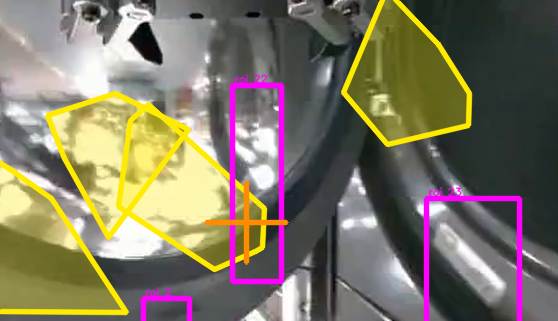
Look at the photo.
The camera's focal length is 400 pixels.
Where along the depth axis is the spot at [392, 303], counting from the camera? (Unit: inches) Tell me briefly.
About 16.9 inches.
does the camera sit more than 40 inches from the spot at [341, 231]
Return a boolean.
false
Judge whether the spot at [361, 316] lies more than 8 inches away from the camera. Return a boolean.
true
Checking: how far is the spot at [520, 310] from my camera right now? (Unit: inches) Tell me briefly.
Around 11.7 inches.
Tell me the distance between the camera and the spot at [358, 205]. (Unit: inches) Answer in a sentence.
Its depth is about 19.8 inches.
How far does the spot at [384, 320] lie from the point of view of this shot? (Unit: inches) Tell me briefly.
Depth: 17.4 inches.
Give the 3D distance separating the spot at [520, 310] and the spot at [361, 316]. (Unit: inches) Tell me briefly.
Roughly 8.7 inches in a straight line.
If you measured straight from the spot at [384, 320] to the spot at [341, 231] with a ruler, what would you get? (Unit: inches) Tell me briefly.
Close to 5.0 inches.
